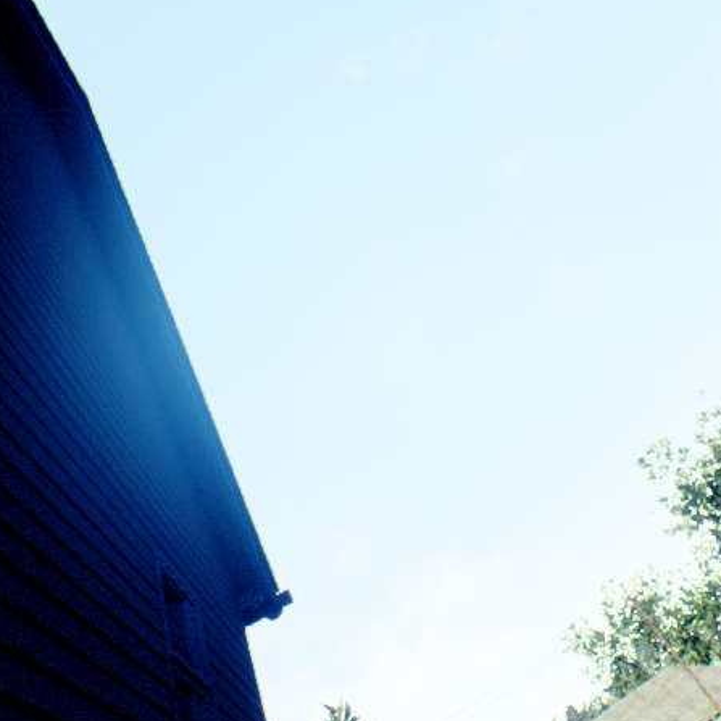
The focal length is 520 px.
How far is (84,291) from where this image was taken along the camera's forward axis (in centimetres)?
512

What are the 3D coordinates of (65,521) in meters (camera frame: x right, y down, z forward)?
(-1.57, 0.84, 3.00)

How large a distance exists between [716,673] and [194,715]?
185 feet

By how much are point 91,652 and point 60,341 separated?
215cm

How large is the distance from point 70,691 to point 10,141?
4.26 m

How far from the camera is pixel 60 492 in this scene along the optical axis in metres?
3.06

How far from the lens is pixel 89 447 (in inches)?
148

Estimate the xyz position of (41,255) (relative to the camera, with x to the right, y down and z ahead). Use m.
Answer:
(-2.50, -0.86, 4.21)

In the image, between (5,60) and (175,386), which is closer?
(5,60)

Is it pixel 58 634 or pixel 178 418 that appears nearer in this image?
pixel 58 634

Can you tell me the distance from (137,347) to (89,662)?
4.48 metres

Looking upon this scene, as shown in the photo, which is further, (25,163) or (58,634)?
(25,163)

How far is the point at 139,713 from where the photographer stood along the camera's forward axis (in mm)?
3068

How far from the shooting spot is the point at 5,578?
2.29 metres

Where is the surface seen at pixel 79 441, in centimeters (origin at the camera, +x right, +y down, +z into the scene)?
(-184, 50, 362)

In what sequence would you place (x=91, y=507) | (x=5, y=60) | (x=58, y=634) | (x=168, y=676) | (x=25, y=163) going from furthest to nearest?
(x=5, y=60)
(x=25, y=163)
(x=168, y=676)
(x=91, y=507)
(x=58, y=634)

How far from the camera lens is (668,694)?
44791 millimetres

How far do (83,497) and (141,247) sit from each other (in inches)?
166

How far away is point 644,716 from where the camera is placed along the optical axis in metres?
43.9

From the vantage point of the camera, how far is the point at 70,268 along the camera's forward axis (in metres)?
4.91

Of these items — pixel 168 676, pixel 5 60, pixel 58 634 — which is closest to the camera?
pixel 58 634

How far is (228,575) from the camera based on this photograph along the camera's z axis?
7.01 metres

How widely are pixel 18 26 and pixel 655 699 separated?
58.7 m
